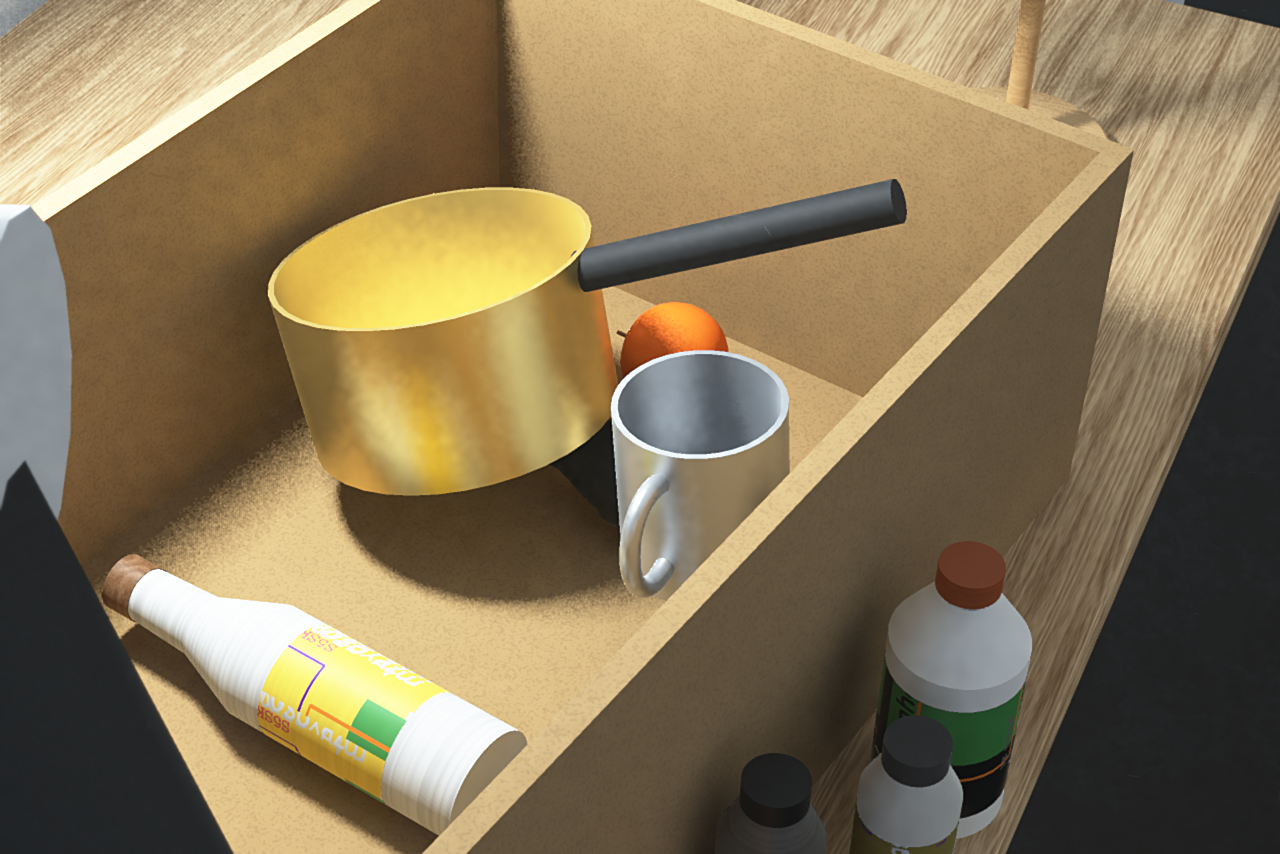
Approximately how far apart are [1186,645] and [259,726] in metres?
1.208

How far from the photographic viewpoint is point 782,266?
1335 mm

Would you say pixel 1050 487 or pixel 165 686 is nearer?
pixel 165 686

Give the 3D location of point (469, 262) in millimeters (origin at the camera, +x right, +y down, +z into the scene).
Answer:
(-94, -91, 1304)

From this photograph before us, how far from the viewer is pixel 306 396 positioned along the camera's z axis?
1204 millimetres

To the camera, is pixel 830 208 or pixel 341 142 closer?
pixel 830 208

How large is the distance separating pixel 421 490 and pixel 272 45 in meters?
0.548

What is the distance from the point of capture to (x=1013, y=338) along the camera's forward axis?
112.5cm

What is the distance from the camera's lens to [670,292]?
4.596ft

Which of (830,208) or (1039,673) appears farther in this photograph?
(1039,673)

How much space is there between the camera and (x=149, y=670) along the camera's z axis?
1181 mm

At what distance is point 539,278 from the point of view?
4.243ft

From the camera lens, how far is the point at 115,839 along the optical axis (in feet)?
1.538

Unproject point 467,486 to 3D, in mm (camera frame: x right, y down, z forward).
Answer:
(-87, 30, 1184)

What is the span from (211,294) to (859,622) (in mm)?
389

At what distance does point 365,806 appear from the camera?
3.671ft

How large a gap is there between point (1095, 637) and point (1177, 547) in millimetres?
1009
